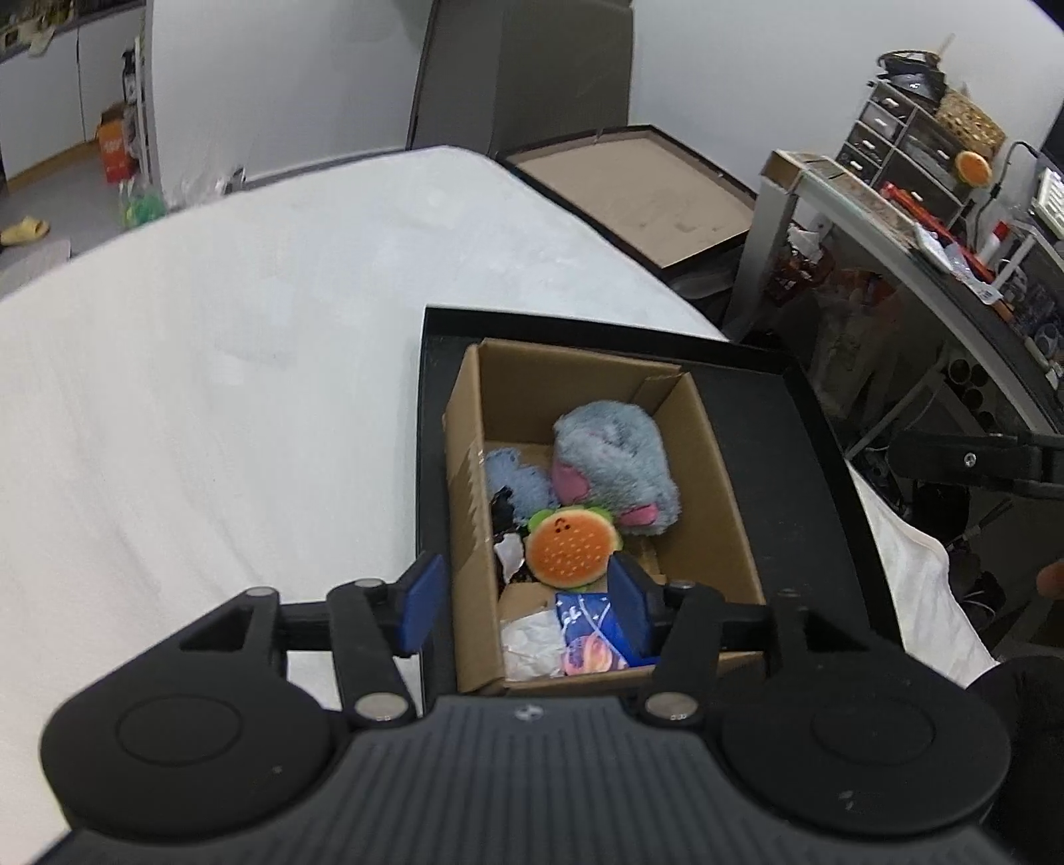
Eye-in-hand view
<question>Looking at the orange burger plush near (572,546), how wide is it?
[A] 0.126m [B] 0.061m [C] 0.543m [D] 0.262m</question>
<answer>B</answer>
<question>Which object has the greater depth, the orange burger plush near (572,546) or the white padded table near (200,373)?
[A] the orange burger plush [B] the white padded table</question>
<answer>B</answer>
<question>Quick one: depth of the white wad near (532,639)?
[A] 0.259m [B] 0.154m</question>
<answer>A</answer>
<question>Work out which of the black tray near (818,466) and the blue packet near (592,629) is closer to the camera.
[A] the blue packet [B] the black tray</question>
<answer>A</answer>
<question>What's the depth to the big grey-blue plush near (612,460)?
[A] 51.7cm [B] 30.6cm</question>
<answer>B</answer>
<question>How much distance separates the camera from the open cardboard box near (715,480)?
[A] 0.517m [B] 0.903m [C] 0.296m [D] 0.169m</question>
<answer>C</answer>
